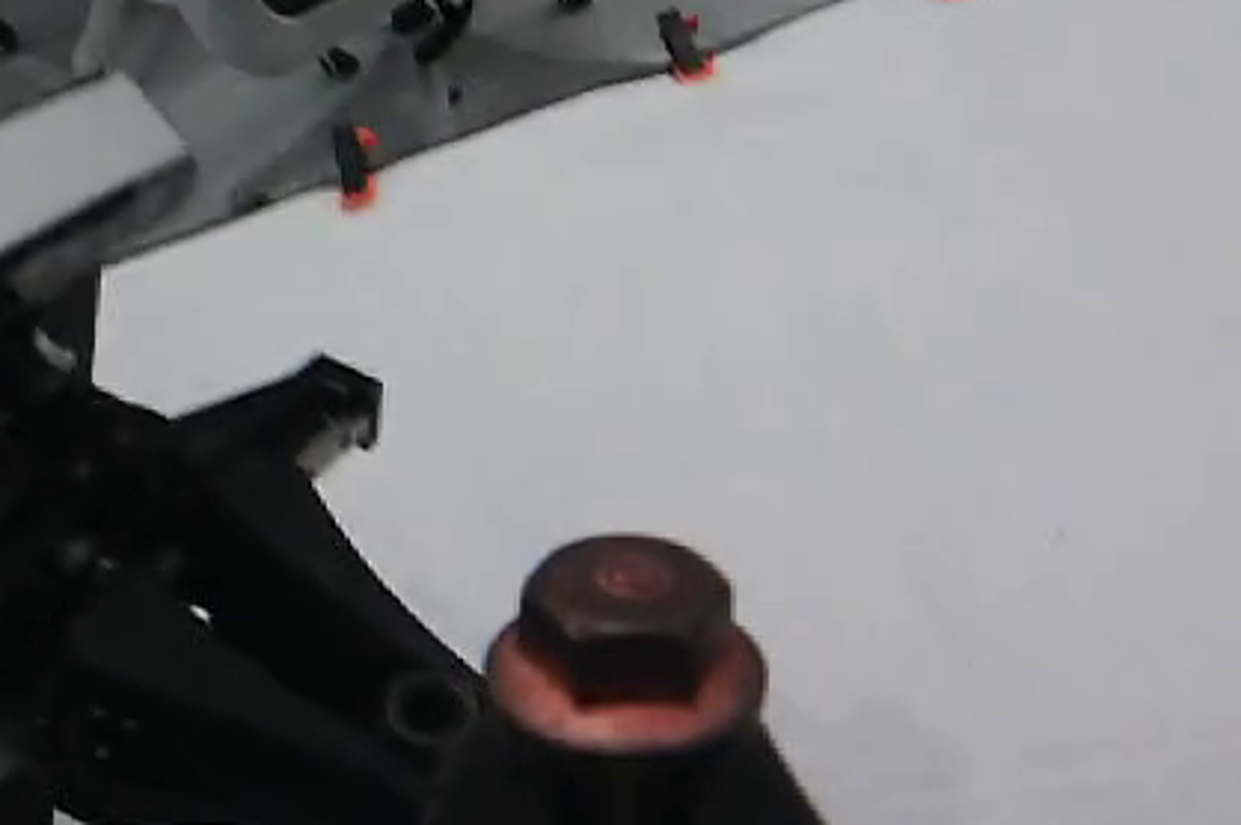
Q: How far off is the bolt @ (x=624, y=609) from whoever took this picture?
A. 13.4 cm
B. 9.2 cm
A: B
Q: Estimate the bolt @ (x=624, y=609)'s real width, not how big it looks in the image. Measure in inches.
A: 0.5 in
